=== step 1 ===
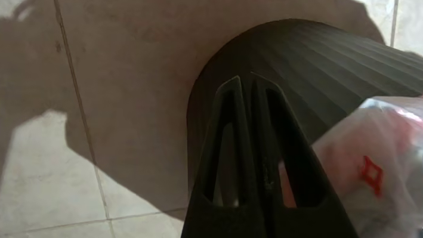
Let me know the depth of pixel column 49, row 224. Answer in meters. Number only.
0.416
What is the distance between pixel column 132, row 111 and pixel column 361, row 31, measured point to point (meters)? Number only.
0.232
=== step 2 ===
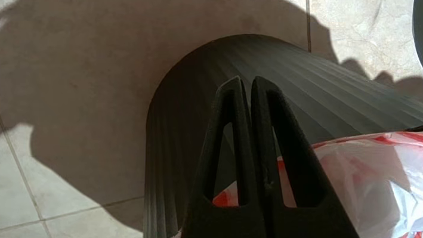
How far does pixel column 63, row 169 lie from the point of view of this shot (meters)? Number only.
0.391
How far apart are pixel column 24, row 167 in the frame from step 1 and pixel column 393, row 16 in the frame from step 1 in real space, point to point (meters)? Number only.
0.387
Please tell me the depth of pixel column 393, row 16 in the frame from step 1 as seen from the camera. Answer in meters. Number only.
0.364
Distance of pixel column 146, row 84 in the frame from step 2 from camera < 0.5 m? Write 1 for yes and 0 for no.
1
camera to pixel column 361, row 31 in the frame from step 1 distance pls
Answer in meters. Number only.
0.367
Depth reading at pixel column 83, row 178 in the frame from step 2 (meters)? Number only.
0.400
